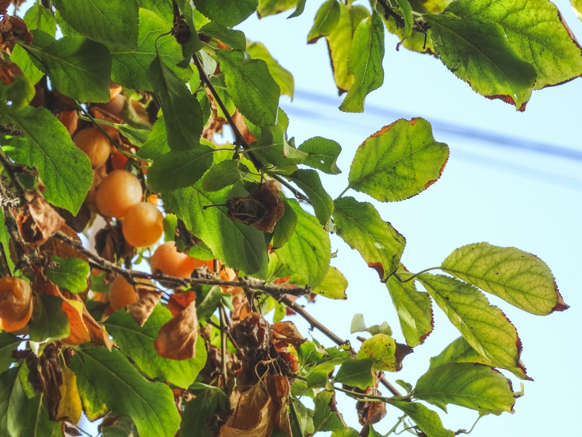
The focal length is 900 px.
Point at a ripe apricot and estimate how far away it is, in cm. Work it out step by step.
Position in the image: (173, 261)
Endpoints: (151, 256), (199, 266)
Apparent size = √((199 - 151)² + (266 - 256)²) = 49 px
Actual size ≈ 3.3 cm
Depth = focal length · actual size / apparent size = 900 · 3.3 / 49 = 60.6 cm
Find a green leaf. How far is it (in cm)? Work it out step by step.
Position in the image: (507, 275)
Endpoints: (451, 253), (567, 306)
Apparent size = √((567 - 451)² + (306 - 253)²) = 128 px
Actual size ≈ 7.0 cm
Depth = focal length · actual size / apparent size = 900 · 7.0 / 128 = 49.2 cm
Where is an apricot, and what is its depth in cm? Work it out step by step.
Position in the image: (117, 193)
Endpoints: (100, 212), (134, 176)
Apparent size = √((134 - 100)² + (212 - 176)²) = 50 px
Actual size ≈ 3.3 cm
Depth = focal length · actual size / apparent size = 900 · 3.3 / 50 = 59.4 cm
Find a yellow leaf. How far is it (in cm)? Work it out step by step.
Position in the image: (69, 398)
Endpoints: (67, 367), (70, 421)
Apparent size = √((70 - 67)² + (421 - 367)²) = 54 px
Actual size ≈ 3.1 cm
Depth = focal length · actual size / apparent size = 900 · 3.1 / 54 = 51.7 cm
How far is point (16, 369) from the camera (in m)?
0.511
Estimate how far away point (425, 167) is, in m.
0.490
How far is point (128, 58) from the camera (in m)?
0.491
